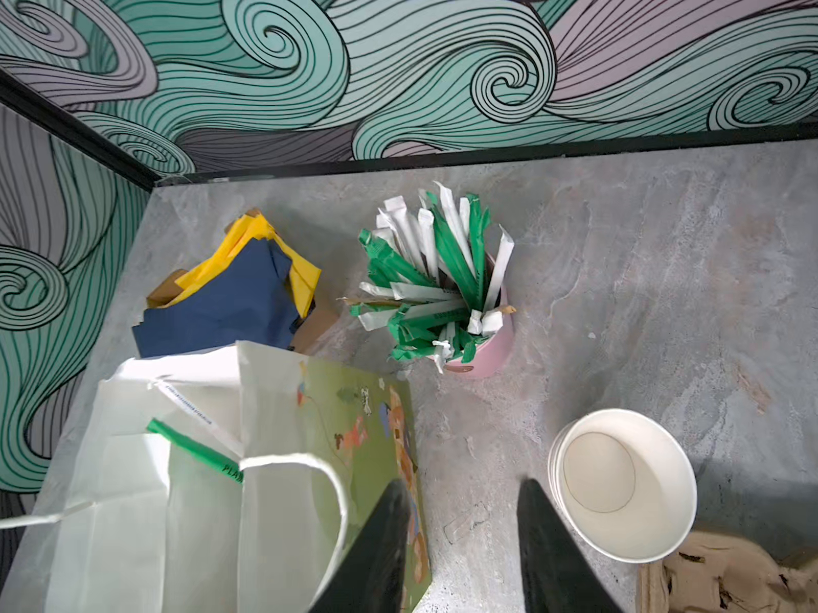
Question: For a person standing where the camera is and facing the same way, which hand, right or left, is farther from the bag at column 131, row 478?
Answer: Right.

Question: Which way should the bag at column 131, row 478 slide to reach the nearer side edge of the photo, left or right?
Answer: Left.

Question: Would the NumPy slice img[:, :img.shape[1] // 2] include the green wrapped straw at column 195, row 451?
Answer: Yes.

